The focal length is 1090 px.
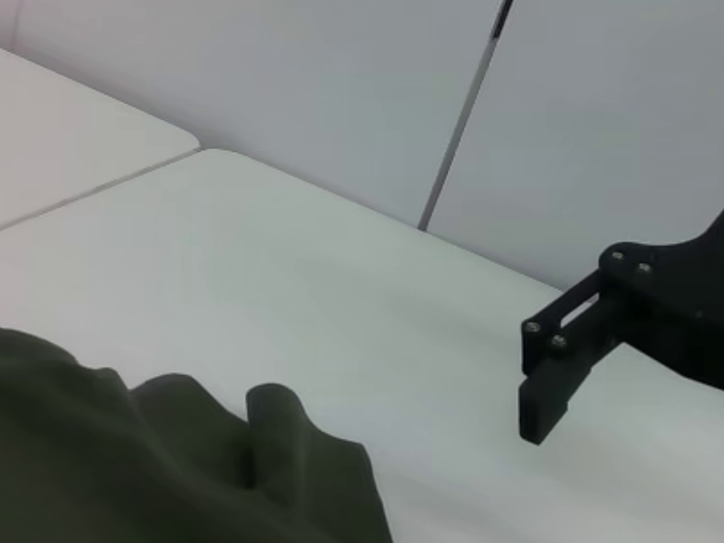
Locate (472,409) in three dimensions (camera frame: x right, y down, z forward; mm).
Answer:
(61, 76, 600)

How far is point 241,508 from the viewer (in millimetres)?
420

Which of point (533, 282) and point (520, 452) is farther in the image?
point (533, 282)

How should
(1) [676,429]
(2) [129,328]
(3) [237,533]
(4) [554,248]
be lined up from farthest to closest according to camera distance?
(4) [554,248]
(1) [676,429]
(2) [129,328]
(3) [237,533]

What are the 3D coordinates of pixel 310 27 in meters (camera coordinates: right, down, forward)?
(-0.039, -0.184, 0.827)

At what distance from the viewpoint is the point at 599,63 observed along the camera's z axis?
29.61 inches

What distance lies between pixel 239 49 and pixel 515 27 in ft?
0.711

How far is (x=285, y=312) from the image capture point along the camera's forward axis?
0.632 metres

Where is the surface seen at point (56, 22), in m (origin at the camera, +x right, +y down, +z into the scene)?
(-0.247, -0.202, 0.890)

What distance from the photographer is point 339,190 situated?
85.3 centimetres

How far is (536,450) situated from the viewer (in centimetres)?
58.3

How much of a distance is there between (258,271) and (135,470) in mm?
255

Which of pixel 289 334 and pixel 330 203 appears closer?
pixel 289 334

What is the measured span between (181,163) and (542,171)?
0.262 meters

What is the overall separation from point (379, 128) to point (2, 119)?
0.890 ft

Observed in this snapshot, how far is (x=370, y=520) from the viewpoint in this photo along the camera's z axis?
46.9cm

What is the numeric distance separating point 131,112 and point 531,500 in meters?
0.484

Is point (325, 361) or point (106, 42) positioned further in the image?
point (106, 42)

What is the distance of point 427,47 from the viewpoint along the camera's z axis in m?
0.803

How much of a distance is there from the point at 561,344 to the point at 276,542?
12.9 cm

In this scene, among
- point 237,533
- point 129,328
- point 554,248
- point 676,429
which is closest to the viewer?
point 237,533

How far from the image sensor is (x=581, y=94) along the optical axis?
0.763 metres

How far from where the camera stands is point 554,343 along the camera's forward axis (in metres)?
0.393
